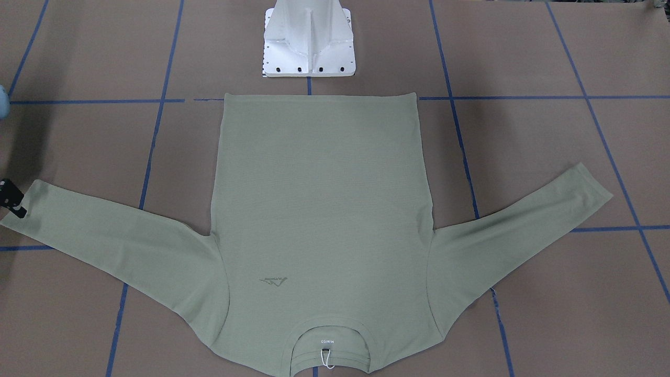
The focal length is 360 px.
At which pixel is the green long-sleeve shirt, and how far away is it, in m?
(321, 257), 0.814 m
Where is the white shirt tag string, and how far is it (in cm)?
(328, 353), 72.6 cm
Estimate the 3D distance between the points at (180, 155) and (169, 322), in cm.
39.8
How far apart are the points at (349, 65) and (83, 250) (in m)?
0.809
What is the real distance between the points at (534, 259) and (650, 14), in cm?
101.2
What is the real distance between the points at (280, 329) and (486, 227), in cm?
51.7
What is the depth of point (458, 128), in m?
0.980
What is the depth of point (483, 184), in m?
0.919
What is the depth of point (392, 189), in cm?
89.3
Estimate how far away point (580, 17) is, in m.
1.196
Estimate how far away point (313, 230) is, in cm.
83.9
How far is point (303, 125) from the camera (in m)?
0.957
